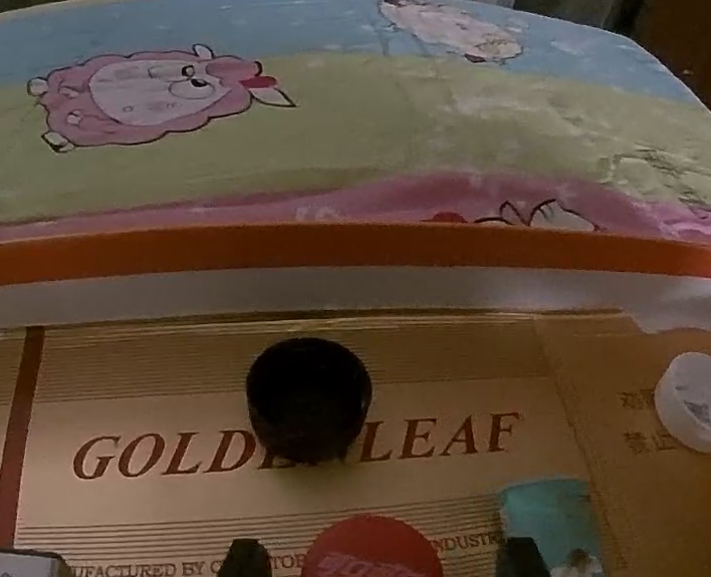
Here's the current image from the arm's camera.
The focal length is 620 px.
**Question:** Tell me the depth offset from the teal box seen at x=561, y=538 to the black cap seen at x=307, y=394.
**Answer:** It's 3.0 cm farther away.

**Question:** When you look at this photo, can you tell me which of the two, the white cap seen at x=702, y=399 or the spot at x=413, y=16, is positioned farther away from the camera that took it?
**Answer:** Looks like the spot at x=413, y=16.

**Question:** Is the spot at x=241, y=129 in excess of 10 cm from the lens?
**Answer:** Yep

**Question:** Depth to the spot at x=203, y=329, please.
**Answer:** Maybe 16.7 cm.

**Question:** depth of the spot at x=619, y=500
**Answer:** I'd say 14.1 cm.

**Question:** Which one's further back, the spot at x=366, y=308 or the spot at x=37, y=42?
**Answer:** The spot at x=37, y=42 is further away.

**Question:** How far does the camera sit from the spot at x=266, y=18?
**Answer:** The camera is 35.3 cm from the spot at x=266, y=18.

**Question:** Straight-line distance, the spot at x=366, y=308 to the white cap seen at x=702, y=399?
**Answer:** 10.3 cm or so.

